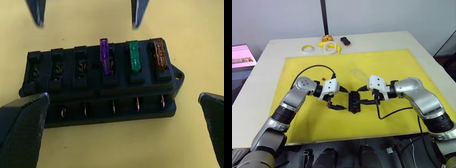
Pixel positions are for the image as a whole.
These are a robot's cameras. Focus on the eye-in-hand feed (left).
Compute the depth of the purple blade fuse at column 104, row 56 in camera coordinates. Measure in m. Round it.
Close to 0.14 meters.

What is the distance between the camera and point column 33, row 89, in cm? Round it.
The camera is 13 centimeters from point column 33, row 89.

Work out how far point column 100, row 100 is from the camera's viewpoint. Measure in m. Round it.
I'd say 0.14 meters.

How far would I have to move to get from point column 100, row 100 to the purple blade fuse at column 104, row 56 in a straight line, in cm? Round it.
Estimated: 3 centimeters.

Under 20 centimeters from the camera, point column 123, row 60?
yes

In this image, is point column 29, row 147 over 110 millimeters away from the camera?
no

